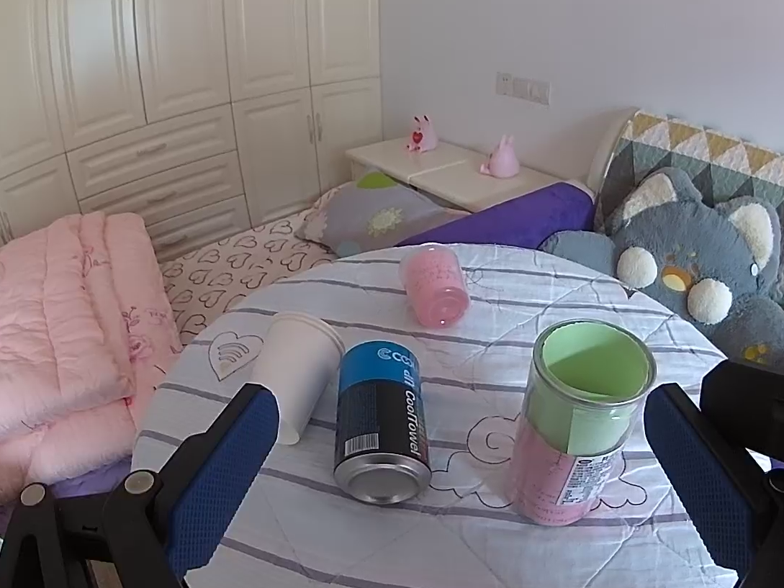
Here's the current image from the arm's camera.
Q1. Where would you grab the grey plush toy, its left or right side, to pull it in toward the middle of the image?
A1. Left

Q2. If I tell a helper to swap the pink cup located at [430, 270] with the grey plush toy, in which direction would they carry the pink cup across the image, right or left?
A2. Right

